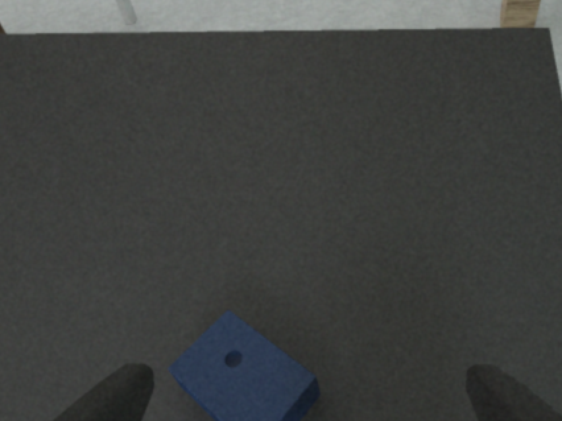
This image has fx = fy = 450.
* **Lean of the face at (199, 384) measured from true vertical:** 90 deg
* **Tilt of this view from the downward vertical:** 46 deg
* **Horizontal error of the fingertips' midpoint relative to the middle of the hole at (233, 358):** 13 centimeters
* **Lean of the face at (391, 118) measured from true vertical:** 90 deg
